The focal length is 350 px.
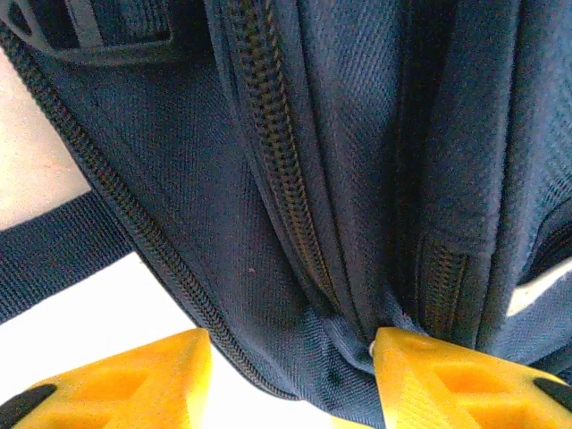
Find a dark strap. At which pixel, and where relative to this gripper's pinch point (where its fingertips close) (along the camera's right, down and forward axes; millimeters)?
[54,255], offset (-71, -23, 10)

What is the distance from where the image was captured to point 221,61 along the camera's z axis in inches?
2.73

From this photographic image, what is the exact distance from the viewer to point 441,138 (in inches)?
2.65

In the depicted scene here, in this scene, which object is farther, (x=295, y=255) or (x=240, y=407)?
(x=240, y=407)

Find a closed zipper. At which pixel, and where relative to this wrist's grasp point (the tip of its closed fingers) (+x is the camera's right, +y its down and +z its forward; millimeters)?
(277,179), offset (-4, -42, -16)

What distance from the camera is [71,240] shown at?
0.346 ft

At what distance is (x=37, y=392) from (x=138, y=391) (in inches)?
0.71

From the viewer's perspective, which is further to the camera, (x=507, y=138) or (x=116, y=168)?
(x=116, y=168)

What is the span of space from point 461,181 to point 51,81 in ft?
0.304

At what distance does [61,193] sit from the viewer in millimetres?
102

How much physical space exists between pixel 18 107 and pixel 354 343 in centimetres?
11.1

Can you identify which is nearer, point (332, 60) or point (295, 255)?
point (332, 60)

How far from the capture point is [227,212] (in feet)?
0.305

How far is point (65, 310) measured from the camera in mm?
110

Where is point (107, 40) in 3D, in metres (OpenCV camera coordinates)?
(-0.038, -0.037, 0.074)

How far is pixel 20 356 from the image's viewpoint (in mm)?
105

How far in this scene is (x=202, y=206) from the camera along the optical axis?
93mm

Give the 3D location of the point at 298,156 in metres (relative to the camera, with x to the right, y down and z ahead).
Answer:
(0.002, -0.012, 0.074)
